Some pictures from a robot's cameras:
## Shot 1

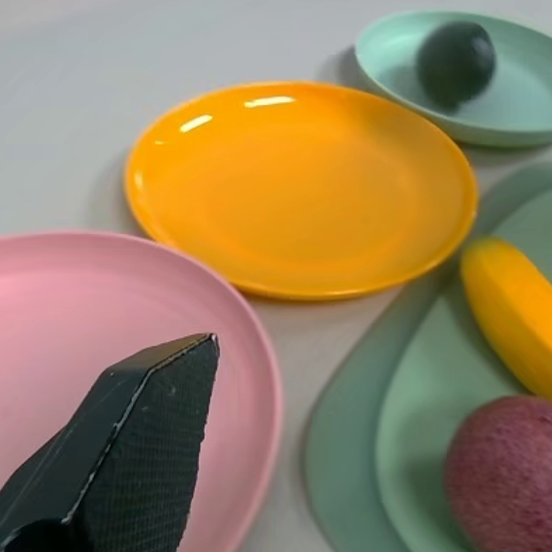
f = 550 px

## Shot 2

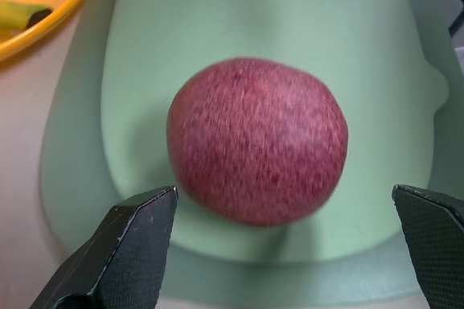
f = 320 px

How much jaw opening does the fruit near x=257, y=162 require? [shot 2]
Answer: 5.6 cm
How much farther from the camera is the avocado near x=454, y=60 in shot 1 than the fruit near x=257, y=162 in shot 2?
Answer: 28.9 cm
